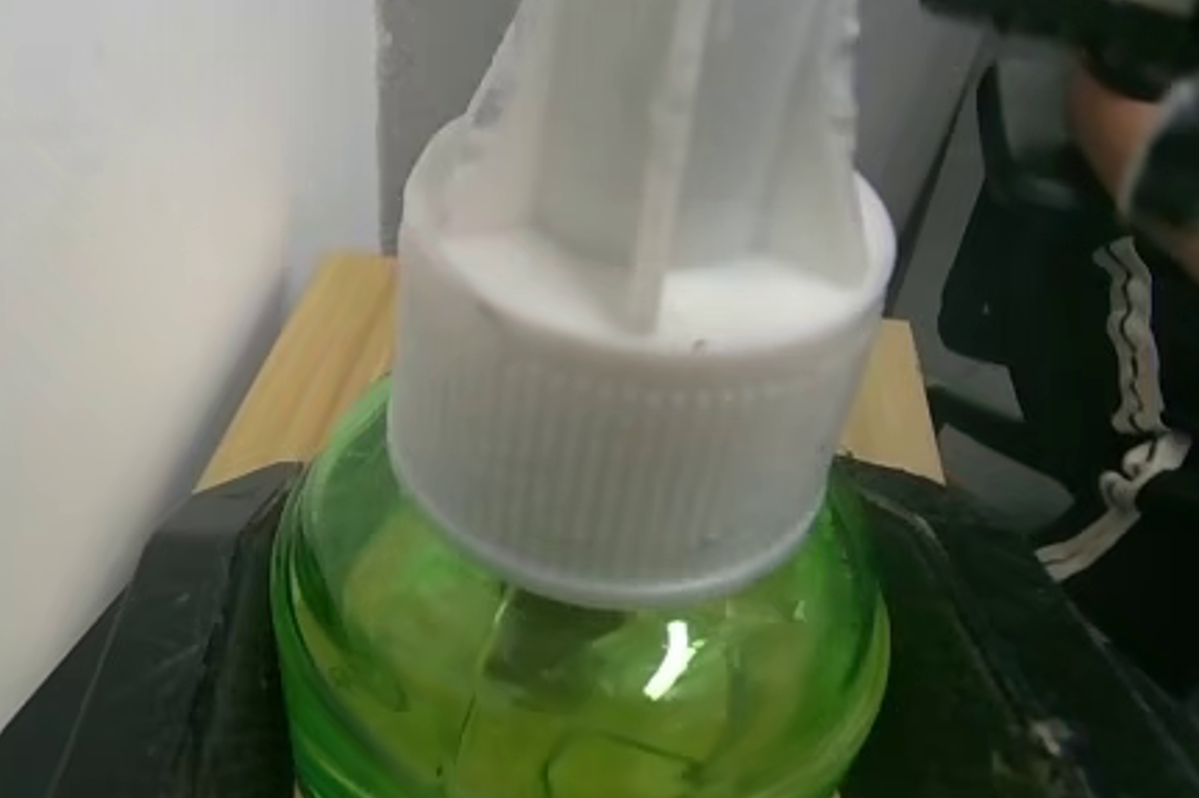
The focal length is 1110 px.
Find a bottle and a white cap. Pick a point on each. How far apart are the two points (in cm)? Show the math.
Bottle: at (580, 615), depth ≈ 6.4 cm
White cap: at (646, 246), depth ≈ 5.5 cm
Difference in the image plane ≈ 2.0 cm
Depth difference = 6.4 − 5.5 = 0.9 cm
Total distance = √(difference in the image plane² + depth difference²) = √(2.0² + 0.9²) = 2.2 cm
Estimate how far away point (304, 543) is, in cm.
7.1
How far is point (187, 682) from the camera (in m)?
0.063
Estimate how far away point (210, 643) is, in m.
0.065
